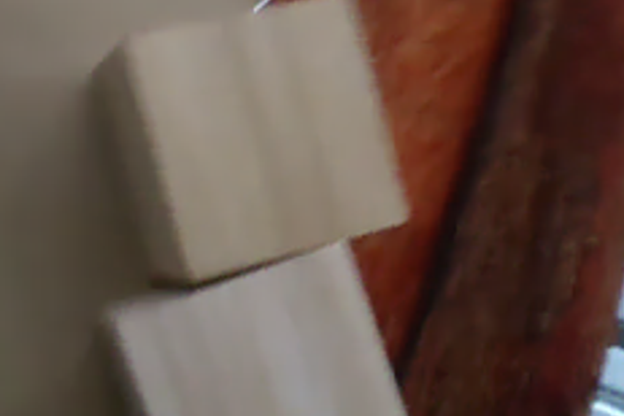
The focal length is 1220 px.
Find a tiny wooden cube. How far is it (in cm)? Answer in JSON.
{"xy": [239, 98], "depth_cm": 26.7}
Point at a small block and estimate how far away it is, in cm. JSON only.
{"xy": [257, 374], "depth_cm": 26.6}
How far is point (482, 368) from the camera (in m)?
0.338
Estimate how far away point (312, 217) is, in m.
0.270
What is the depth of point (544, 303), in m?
0.342
